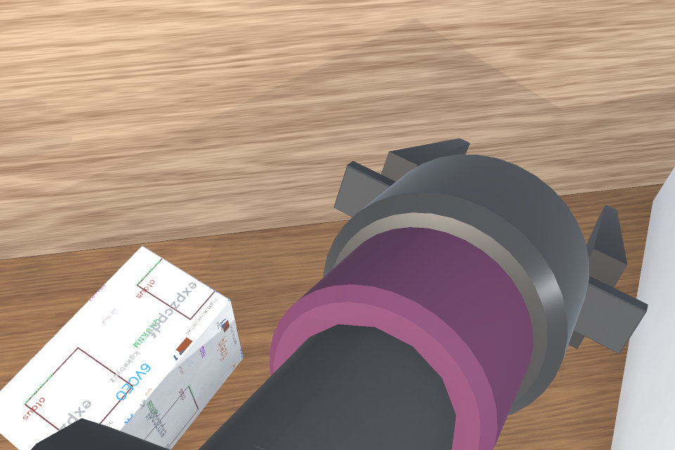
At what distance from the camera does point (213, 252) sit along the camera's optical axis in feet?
1.638

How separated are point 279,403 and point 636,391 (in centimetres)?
33.5

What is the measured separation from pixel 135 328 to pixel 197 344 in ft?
0.112

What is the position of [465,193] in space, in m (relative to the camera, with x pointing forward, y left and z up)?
(0.193, -0.035, 0.009)

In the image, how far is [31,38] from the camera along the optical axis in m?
0.544

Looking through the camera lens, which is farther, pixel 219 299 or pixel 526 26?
pixel 526 26

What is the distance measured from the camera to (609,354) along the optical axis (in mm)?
459

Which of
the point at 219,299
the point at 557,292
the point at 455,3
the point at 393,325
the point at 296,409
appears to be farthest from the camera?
the point at 455,3

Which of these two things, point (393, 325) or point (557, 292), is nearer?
point (393, 325)

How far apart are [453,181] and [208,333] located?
224 millimetres

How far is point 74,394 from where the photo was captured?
14.07 inches

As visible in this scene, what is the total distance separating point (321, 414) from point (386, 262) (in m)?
0.049

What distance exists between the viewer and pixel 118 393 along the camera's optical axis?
0.358m

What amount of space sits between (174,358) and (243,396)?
0.274 ft

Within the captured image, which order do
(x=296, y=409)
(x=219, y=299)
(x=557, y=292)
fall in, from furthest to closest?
(x=219, y=299) → (x=557, y=292) → (x=296, y=409)

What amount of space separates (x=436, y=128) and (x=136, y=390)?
1.425ft

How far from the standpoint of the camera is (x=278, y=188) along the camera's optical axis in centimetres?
74.0

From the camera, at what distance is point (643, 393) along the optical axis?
0.395m

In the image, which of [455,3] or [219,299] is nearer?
[219,299]

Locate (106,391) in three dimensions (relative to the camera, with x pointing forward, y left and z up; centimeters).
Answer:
(35.8, 11.7, -8.5)

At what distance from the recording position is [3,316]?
0.468m

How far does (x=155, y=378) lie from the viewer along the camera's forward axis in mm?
363

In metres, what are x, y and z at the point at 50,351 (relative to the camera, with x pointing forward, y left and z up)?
(0.371, 0.151, -0.066)
